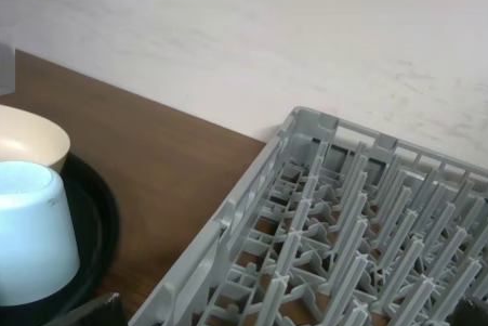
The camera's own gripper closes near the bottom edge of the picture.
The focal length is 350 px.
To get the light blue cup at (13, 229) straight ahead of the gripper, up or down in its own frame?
down
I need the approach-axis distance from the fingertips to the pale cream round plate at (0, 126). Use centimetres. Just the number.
30.4
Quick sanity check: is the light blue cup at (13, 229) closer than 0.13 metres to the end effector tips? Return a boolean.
false
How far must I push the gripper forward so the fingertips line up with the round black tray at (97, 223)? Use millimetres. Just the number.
223
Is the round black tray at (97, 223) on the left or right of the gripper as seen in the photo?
left
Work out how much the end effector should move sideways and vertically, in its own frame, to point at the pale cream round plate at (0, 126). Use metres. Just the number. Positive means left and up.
(+0.323, -0.030)
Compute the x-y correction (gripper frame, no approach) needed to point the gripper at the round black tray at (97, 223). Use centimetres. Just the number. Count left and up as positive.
(+19.0, -10.7)
